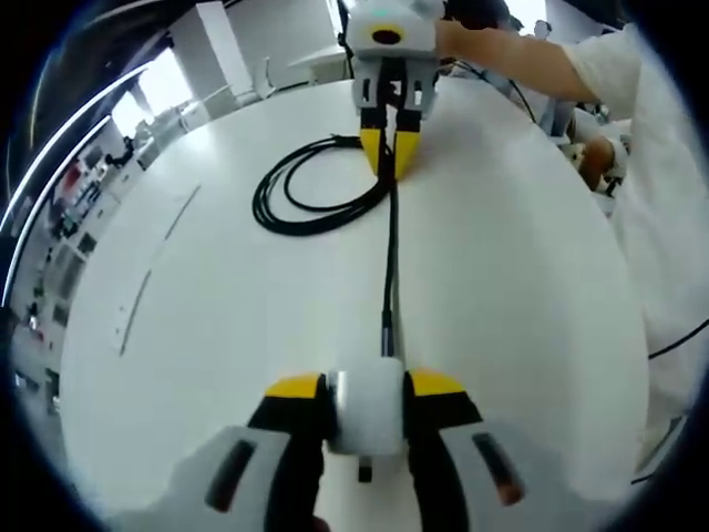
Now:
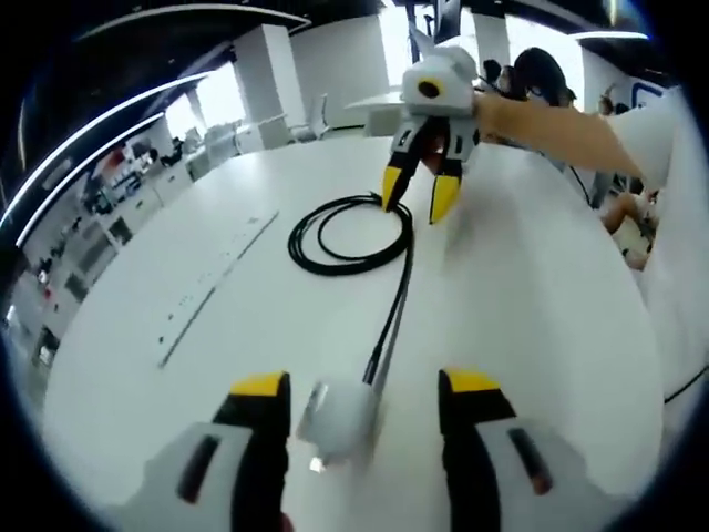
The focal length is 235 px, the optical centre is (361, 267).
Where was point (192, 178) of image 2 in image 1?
[143, 169]
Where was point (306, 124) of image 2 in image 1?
[251, 90]
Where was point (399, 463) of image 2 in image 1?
hidden
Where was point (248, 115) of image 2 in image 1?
[193, 94]
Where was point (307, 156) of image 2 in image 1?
[235, 122]
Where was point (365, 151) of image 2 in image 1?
[288, 104]
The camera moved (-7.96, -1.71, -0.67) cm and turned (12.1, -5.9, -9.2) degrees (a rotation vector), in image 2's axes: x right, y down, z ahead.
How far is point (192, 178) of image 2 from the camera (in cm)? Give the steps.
In image 1: (143, 169)
Lens distortion: too large to triangulate
Depth ≈ 176.3 cm
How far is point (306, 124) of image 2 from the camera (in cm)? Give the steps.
In image 1: (251, 90)
Lens distortion: too large to triangulate
Depth ≈ 258.1 cm
